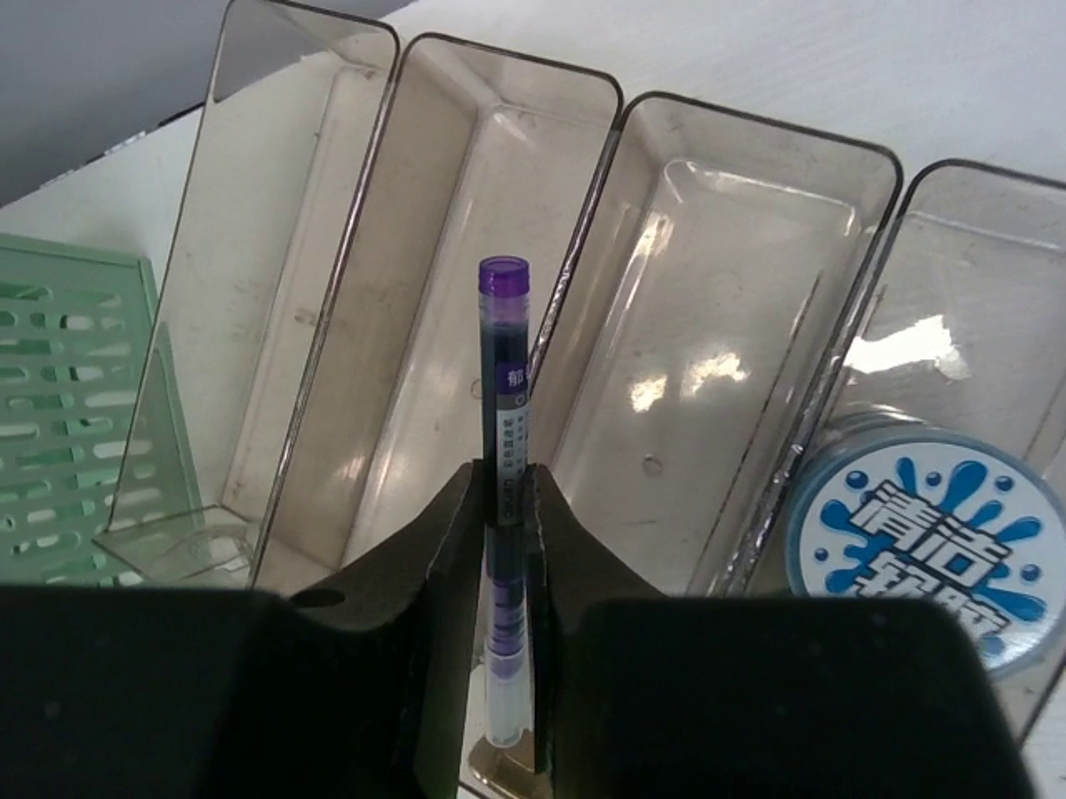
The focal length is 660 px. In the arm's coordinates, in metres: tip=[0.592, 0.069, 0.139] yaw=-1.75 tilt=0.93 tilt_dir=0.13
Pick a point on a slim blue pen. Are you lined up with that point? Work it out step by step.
Slim blue pen: pixel (502, 275)
Where the gripper would land if lowered straight down: (626, 449)
Offset right in the image ≈ 0.013 m, after correcting for the viewing angle (in raw pixels, the point is left of the landing spot)
Offset up in the image ≈ 0.041 m
Image right, in the arm's axes = (cos(yaw), sin(yaw)) = (cos(-1.75), sin(-1.75)) = (-0.178, -0.984)
Image up, in the arm's axes = (-sin(yaw), cos(yaw)) = (0.984, -0.178)
Move = offset right · image right + offset up · image up = 0.013 · (-0.178, -0.984) + 0.041 · (0.984, -0.178) = (0.038, -0.020) m
Target = tip + move = (0.592, 0.069) + (0.038, -0.020) = (0.630, 0.049) m
Length of the move = √(0.038² + (-0.020)²) = 0.043 m
Lined up (within 0.02 m)? 0.043 ≥ 0.02, so no
